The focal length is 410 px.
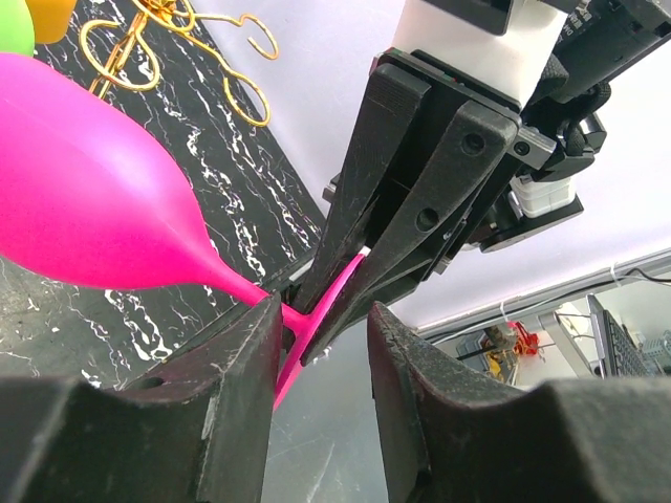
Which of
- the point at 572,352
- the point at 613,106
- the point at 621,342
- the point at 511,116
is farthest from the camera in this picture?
the point at 572,352

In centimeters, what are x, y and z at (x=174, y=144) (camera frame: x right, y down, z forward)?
(-25.4, -18.2, 67.7)

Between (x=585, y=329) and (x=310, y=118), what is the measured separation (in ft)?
2.432

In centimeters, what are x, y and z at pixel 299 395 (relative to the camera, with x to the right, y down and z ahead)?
(-4.6, 22.8, 66.2)

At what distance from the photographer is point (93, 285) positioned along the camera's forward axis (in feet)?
0.550

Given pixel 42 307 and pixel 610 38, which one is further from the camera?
pixel 42 307

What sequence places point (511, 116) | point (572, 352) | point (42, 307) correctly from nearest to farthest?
point (511, 116), point (42, 307), point (572, 352)

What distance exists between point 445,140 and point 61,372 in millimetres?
456

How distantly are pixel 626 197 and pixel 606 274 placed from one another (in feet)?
0.449

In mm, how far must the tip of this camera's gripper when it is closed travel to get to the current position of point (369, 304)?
56

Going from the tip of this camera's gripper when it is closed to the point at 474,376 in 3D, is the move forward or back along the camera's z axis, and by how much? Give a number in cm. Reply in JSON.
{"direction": "back", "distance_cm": 7.2}

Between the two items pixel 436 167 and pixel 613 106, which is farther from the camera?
pixel 613 106

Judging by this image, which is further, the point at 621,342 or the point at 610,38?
the point at 621,342

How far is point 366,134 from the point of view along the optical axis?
16.4 cm

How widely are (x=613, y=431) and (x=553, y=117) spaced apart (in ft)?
0.860

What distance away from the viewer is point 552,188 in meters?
0.425

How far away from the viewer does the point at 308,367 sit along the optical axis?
70.4cm

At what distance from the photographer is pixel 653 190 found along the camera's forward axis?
67.4cm

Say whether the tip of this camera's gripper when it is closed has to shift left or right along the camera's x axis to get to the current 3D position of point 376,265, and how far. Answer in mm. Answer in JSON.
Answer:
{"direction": "right", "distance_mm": 22}

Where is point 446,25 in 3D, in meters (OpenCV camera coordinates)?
(0.044, -0.086, 0.152)

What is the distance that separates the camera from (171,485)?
5.7cm

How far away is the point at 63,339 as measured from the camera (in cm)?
44.0

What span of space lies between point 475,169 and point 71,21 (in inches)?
28.40

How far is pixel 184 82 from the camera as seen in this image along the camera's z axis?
0.755 m

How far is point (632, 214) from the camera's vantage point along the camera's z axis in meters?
0.699

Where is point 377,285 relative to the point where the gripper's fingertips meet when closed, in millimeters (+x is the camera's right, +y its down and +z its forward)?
(23, -5, 30)

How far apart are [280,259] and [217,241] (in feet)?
0.448
